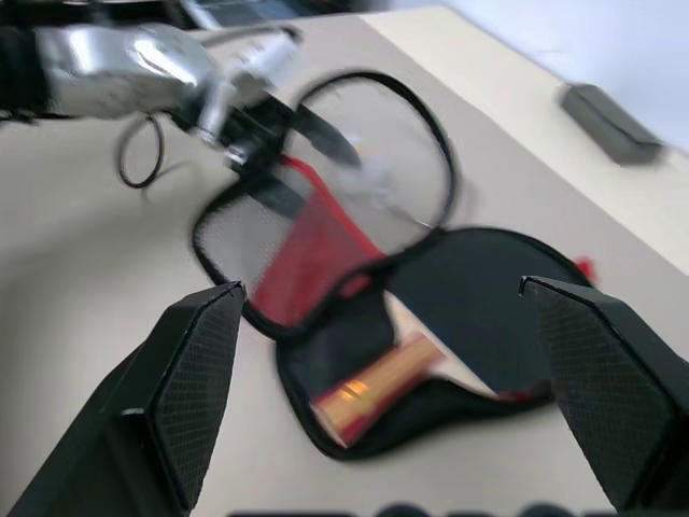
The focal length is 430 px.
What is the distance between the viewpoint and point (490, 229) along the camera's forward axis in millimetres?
411

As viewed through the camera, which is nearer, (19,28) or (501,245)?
(19,28)

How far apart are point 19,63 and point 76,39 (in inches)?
1.48

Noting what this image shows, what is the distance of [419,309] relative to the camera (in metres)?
0.35

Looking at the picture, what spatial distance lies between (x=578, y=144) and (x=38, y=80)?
1.983 feet

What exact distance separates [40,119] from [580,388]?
364 millimetres

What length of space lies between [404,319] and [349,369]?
0.07 metres

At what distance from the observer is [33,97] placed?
10.92 inches

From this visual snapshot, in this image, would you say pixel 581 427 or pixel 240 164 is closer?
pixel 581 427

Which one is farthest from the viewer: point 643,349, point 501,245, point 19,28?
point 501,245

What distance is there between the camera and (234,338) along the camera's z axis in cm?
10.0

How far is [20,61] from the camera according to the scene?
0.26m

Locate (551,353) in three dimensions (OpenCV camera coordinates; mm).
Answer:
(48, 21, 94)

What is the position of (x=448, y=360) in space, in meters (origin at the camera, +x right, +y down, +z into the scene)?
(0.083, 0.077, 0.321)

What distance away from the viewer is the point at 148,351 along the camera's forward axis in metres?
0.07

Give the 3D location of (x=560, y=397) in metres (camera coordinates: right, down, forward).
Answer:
(0.047, 0.030, 0.090)

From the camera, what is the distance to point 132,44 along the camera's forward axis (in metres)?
0.29

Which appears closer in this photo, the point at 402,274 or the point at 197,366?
the point at 197,366

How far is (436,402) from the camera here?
0.969ft

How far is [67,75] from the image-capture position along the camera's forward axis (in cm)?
27.7

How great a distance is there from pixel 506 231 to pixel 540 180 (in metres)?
0.13

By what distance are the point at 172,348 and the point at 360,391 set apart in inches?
9.26

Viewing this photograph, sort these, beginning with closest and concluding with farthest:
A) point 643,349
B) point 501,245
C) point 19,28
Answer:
point 643,349 → point 19,28 → point 501,245
